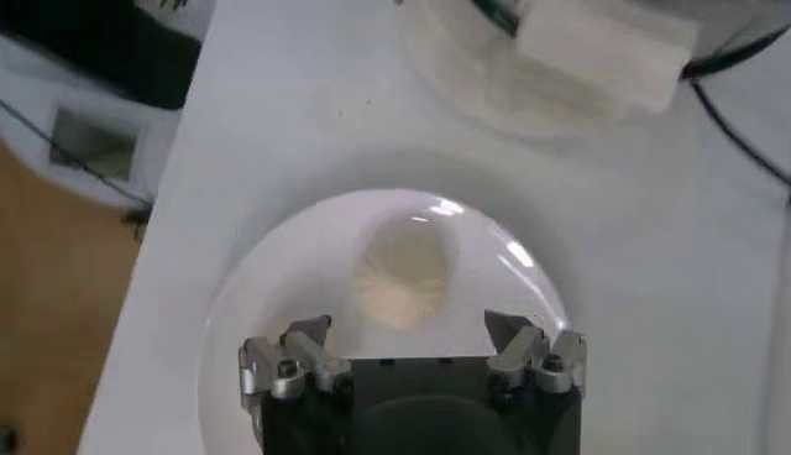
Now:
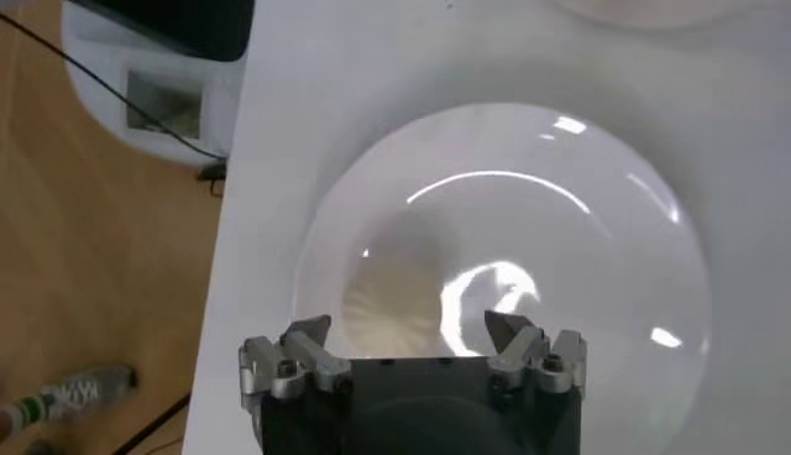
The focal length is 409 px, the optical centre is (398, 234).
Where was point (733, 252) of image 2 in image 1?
[594, 324]
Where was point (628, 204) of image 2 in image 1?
[508, 279]
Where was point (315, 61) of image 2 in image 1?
[242, 133]
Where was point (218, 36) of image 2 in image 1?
[160, 83]
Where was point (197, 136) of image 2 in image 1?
[125, 178]
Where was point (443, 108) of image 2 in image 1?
[355, 185]
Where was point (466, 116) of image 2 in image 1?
[373, 195]
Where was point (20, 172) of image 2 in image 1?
out of view
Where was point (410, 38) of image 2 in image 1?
[330, 123]
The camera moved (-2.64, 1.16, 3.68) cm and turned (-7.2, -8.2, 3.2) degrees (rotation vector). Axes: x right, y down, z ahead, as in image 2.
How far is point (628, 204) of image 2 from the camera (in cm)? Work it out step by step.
Match in image 1: (508, 279)
Lens distortion: small
Corrected for the turn = (508, 279) rotated by (7.2, 8.2, -3.2) degrees = (574, 220)
Shift in x = 574 − 628 = -54 px
Pixels from centre = 574 − 398 = 176 px
Depth = (focal length × move right − pixels from centre × move ahead) ÷ shift = (409 × (-2.64) − 176 × 3.68) ÷ (-54) = (-1079.76 − 647.68) ÷ (-54) = -1727.44 ÷ (-54) = 32.0 cm
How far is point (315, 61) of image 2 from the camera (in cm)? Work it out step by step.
Match in image 1: (242, 133)
Lens distortion: small
Corrected for the turn = (242, 133) rotated by (7.2, 8.2, -3.2) degrees = (295, 90)
Shift in y = 90 − 61 = 29 px
Pixels from centre = 90 − 234 = -144 px
Depth = (focal length × move down − pixels from centre × move ahead) ÷ shift = (409 × 1.16 − (-144) × 3.68) ÷ 29 = (474.44 − (-529.92)) ÷ 29 = 1004.36 ÷ 29 = 34.6 cm
